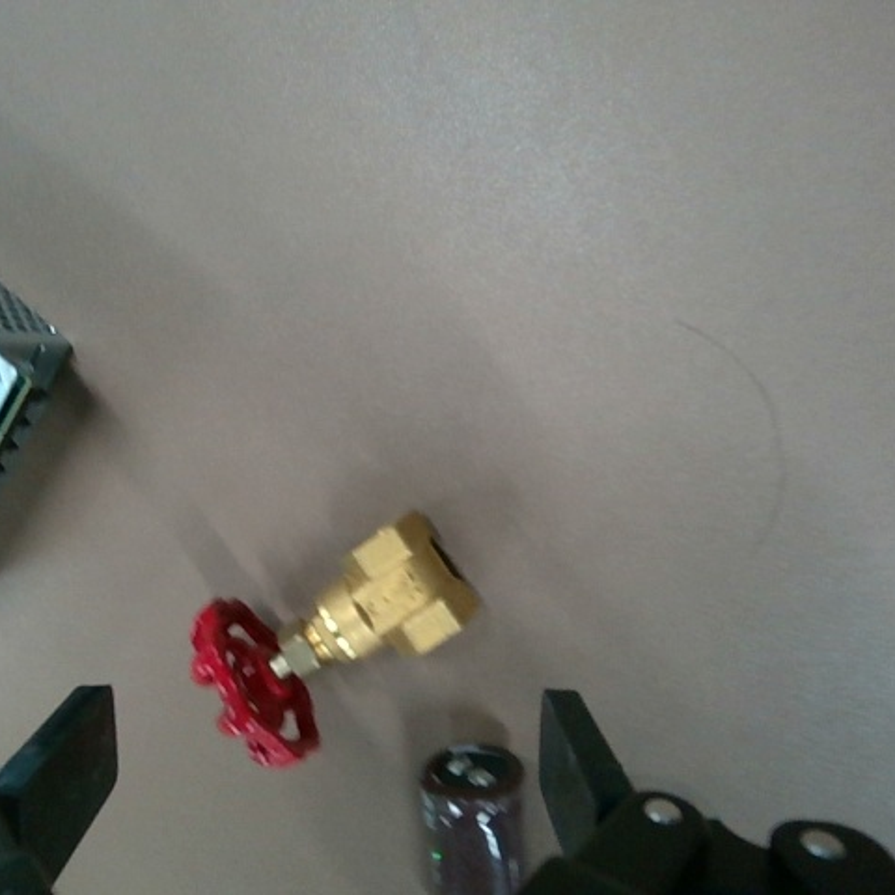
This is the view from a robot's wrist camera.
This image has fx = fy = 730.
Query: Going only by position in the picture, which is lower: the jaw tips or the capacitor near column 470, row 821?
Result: The capacitor near column 470, row 821.
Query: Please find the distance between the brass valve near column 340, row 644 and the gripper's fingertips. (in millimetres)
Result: About 36 mm.
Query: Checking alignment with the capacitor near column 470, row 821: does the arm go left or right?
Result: Right.
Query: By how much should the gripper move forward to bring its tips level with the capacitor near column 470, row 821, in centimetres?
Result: About 2.7 cm.
